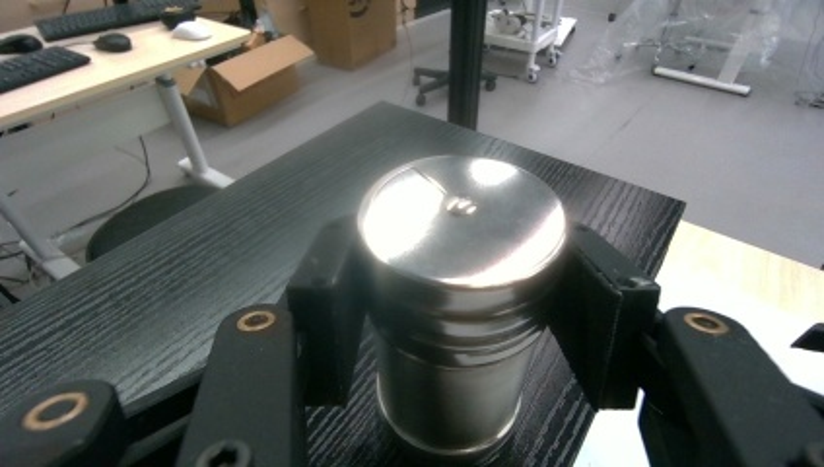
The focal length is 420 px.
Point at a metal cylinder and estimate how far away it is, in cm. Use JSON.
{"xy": [461, 220], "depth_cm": 6.6}
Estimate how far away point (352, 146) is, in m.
0.25
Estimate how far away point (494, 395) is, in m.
0.08
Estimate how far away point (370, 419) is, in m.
0.13
